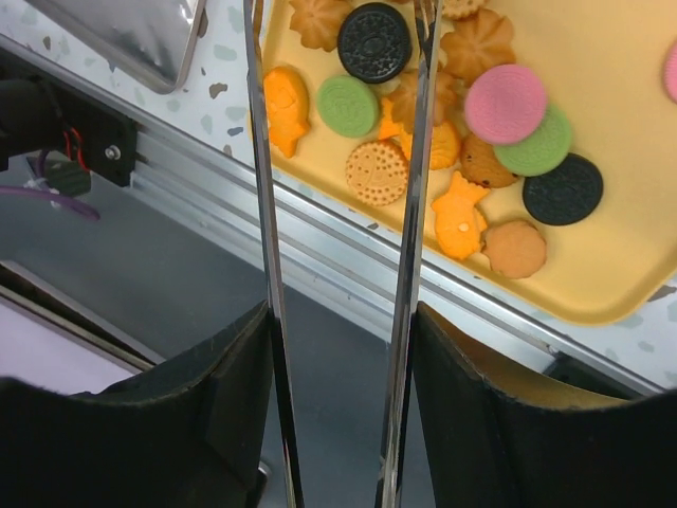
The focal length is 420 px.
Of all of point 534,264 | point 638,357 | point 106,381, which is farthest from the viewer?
point 106,381

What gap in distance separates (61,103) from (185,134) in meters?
0.129

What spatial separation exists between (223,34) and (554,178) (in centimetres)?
25.4

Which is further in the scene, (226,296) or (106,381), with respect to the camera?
(106,381)

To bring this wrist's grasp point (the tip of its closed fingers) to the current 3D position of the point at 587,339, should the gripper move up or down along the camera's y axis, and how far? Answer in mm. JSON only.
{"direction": "down", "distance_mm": 41}

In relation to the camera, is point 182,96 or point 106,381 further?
point 106,381

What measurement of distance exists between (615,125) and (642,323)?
0.468ft

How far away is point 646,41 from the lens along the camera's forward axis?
8.60 inches

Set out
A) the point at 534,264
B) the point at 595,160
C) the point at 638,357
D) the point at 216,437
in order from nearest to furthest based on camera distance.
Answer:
the point at 216,437 → the point at 595,160 → the point at 534,264 → the point at 638,357

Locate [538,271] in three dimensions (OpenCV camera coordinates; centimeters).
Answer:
(13.8, 0.8, 29.7)

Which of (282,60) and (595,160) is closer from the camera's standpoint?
(595,160)

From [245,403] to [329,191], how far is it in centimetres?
23.9

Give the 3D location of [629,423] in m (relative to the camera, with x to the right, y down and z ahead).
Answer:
(0.027, 0.016, 0.040)

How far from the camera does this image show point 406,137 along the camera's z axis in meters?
0.273

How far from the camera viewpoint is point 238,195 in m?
0.367

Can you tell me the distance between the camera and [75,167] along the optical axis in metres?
0.429

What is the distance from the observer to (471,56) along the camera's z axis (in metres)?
0.242

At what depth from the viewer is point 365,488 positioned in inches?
19.39

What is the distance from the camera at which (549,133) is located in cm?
24.1

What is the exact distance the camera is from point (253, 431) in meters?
0.109

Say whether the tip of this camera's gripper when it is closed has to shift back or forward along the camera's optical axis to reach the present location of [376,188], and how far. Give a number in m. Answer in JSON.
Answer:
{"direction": "forward", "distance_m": 0.153}

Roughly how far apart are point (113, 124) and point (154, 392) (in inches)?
14.88

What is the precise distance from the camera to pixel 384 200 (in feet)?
1.000

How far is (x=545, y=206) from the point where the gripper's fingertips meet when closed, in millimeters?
179

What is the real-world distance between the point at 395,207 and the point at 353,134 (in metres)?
0.062

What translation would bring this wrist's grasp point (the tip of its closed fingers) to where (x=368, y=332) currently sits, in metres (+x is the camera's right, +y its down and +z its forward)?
(0.021, 0.048, 0.232)

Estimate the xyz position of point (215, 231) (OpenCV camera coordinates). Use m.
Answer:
(-0.125, -0.028, 0.395)
